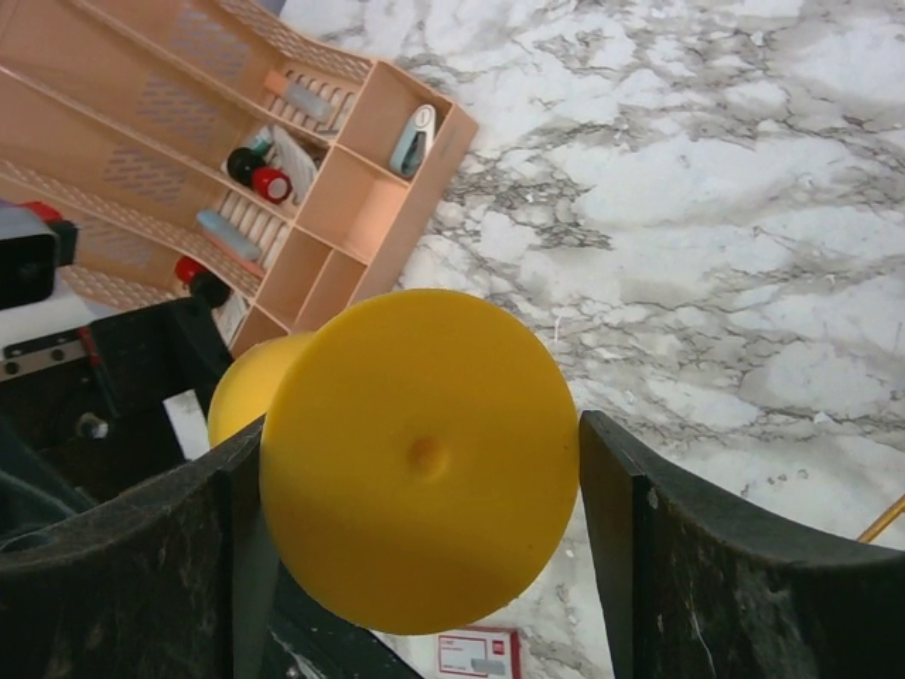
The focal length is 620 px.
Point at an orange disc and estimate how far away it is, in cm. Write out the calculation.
Position in the image: (419, 477)
Opposite edges: (419, 290), (419, 633)
Apparent span = 633 - 290 = 343 px
True span: about 7.0 cm
Distance = focal length * true span / apparent span = 620 * 7.0 / 343 = 12.7 cm
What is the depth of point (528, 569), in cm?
13.2
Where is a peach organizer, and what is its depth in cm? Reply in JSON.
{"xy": [111, 99], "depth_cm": 62.1}
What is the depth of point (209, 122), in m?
0.700
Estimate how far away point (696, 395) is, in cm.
42.7
